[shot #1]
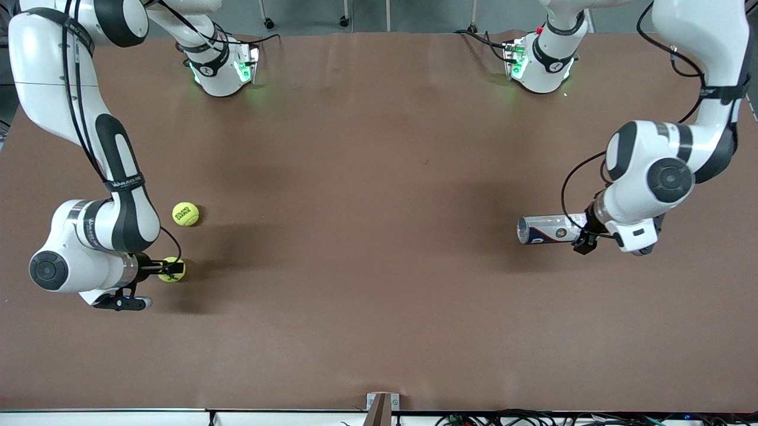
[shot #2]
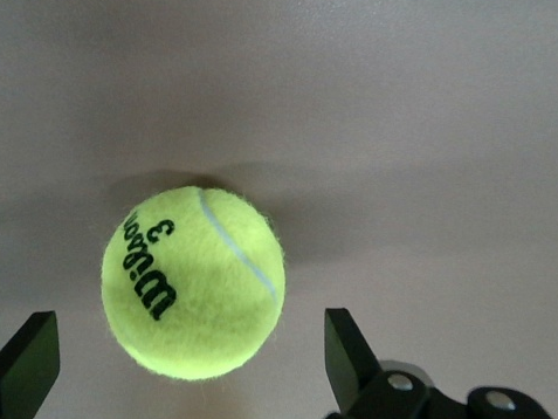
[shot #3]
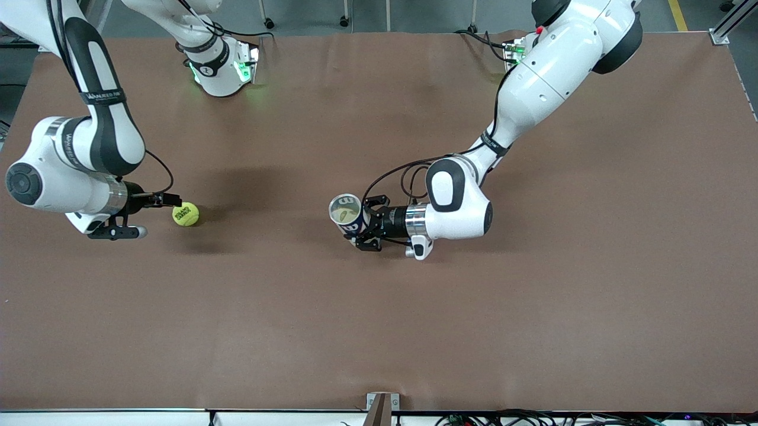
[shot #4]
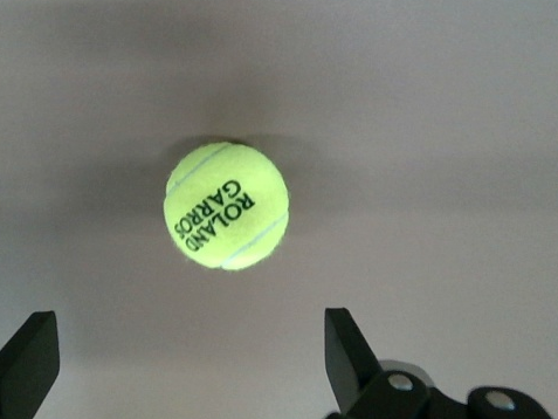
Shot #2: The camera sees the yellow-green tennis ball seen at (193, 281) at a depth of 14 centimeters.
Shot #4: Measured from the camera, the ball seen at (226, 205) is 22 centimeters away.
